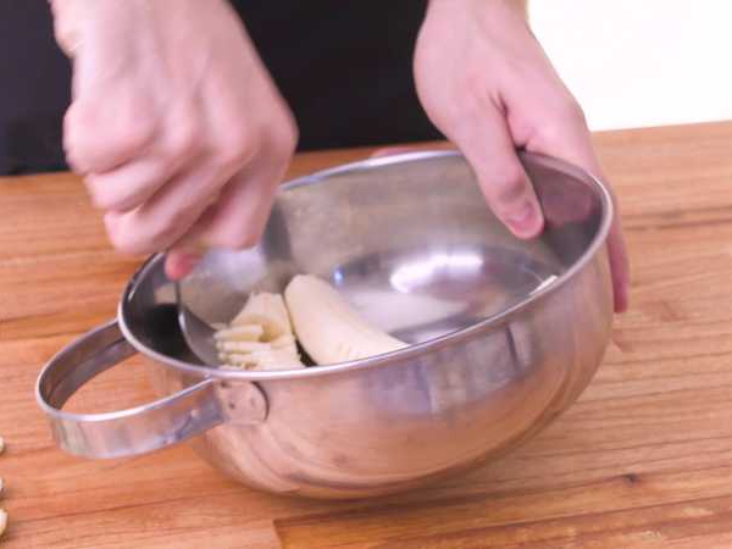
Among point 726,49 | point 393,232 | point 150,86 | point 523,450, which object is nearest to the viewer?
point 150,86

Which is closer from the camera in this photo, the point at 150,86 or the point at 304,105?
the point at 150,86

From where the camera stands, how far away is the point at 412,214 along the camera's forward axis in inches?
35.0

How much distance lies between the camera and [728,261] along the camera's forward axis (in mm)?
958

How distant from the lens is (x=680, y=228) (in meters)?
1.02

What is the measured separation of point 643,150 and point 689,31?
7.55 ft

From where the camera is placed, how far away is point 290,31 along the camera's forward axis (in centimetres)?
114

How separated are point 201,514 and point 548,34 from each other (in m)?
2.72

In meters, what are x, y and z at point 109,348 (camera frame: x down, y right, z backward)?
(0.04, -0.15, -0.72)

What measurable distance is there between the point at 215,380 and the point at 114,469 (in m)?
0.18

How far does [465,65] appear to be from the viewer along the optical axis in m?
0.87

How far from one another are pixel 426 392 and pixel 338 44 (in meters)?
0.60

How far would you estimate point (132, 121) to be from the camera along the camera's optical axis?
1.89 feet

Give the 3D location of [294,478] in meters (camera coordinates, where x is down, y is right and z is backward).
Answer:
(0.11, -0.04, -0.65)

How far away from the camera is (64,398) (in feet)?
2.25

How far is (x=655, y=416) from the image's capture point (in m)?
0.78

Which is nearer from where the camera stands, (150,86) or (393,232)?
(150,86)

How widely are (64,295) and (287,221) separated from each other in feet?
0.67

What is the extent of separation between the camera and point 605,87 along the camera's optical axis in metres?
3.18

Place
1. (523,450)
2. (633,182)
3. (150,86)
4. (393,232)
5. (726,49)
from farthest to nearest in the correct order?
(726,49) → (633,182) → (393,232) → (523,450) → (150,86)

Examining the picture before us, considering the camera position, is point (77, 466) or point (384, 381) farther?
point (77, 466)

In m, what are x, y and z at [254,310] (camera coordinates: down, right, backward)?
(0.02, -0.07, -0.81)

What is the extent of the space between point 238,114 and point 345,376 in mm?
134
